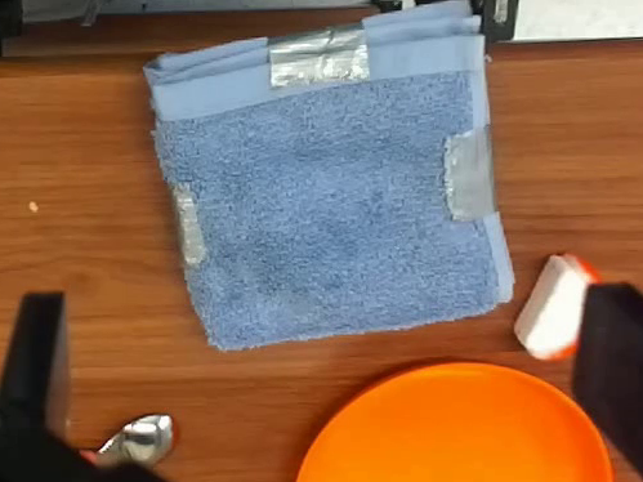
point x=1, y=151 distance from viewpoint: 0.486 meters.
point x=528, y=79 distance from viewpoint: 0.521 meters.
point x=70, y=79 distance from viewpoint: 0.478 meters.
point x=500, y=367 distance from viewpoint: 0.562 meters.
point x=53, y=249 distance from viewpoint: 0.510 meters.
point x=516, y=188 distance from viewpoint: 0.539 meters.
